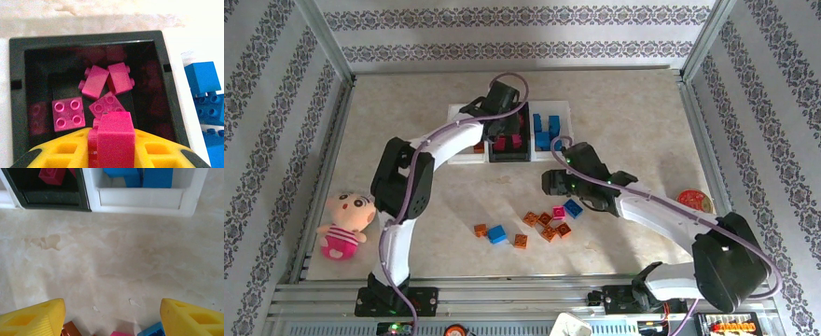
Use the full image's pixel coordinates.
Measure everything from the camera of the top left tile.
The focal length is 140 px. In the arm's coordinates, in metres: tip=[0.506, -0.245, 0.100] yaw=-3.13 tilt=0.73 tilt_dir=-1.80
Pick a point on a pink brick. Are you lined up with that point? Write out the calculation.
Pink brick: at (113, 140)
Spot straight below the gripper: (110, 135)
Gap right in the picture ≈ -0.005 m (as if seen from straight overhead; perspective puts the point's pixel right of the landing spot)
Gap up in the picture ≈ 0.001 m
Picture right, in the arm's axes = (cos(yaw), sin(yaw)) = (cos(-3.13), sin(-3.13)) = (-1.000, -0.012)
Picture up, in the arm's axes = (-sin(yaw), cos(yaw)) = (0.012, -1.000)
Move = gap right * picture right + gap up * picture up = -0.005 * (-1.000, -0.012) + 0.001 * (0.012, -1.000) = (0.005, -0.001) m
New position = tip + move = (0.506, -0.245) + (0.005, -0.001) = (0.511, -0.246) m
Distance to move = sqrt(0.005^2 + (-0.001)^2) = 0.005 m
Lined up (within 0.02 m)? 0.005 < 0.02, so yes
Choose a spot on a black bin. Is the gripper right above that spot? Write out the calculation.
Black bin: at (87, 40)
Spot straight below the gripper: (110, 135)
Gap right in the picture ≈ -0.019 m
Gap up in the picture ≈ 0.069 m
Picture right, in the arm's axes = (cos(yaw), sin(yaw)) = (cos(-3.13), sin(-3.13)) = (-1.000, -0.012)
Picture up, in the arm's axes = (-sin(yaw), cos(yaw)) = (0.012, -1.000)
Move = gap right * picture right + gap up * picture up = -0.019 * (-1.000, -0.012) + 0.069 * (0.012, -1.000) = (0.020, -0.069) m
New position = tip + move = (0.506, -0.245) + (0.020, -0.069) = (0.526, -0.314) m
Distance to move = sqrt(0.020^2 + (-0.069)^2) = 0.072 m
Lined up (within 0.02 m)? 0.072 >= 0.02, so no
